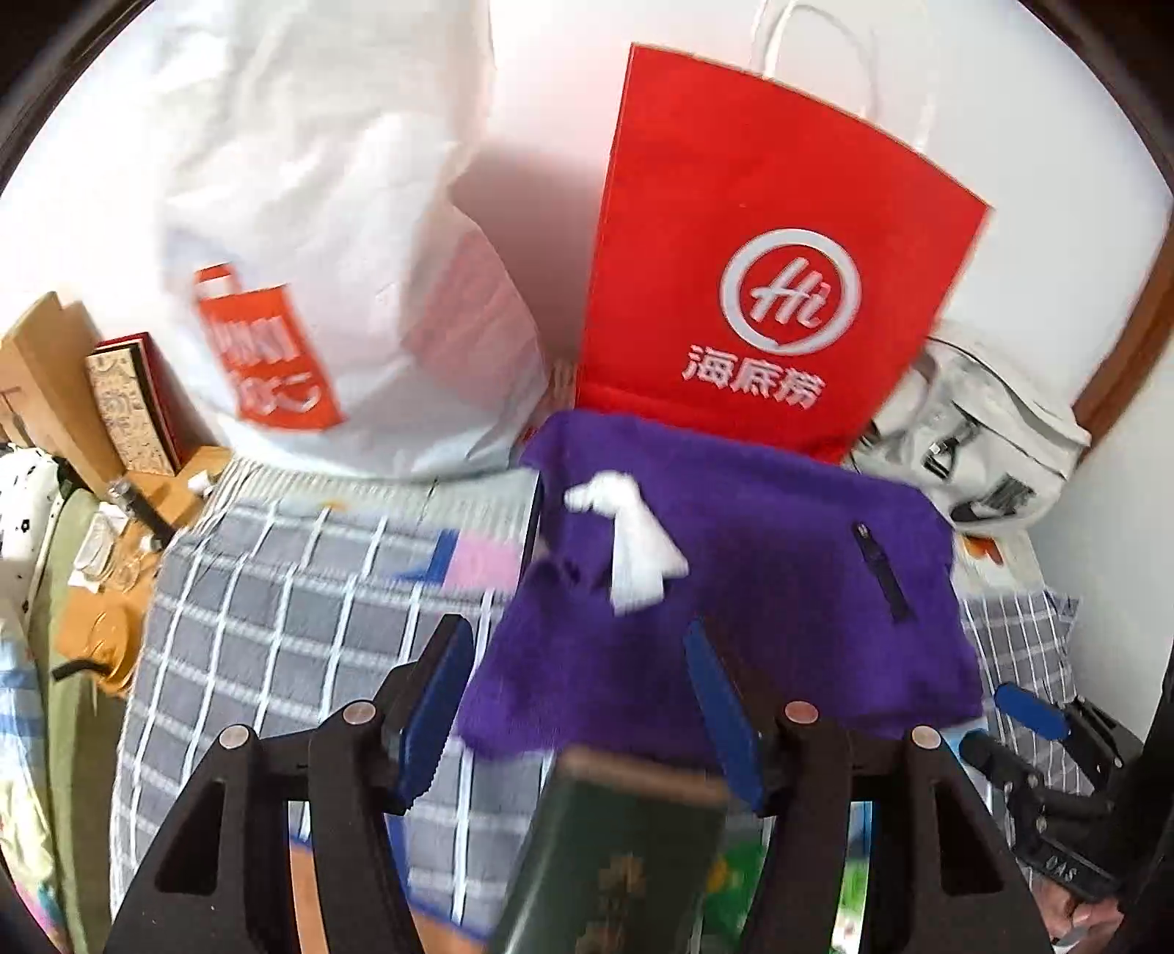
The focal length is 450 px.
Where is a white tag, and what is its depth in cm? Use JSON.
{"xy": [632, 544], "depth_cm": 26.2}
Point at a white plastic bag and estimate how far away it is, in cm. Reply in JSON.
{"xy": [316, 257], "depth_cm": 13.1}
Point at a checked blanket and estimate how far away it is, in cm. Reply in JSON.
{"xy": [294, 624], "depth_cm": 22.4}
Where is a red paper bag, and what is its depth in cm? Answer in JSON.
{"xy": [771, 294], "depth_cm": 21.8}
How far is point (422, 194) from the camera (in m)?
0.129
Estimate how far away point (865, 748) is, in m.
0.065
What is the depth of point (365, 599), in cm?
24.2
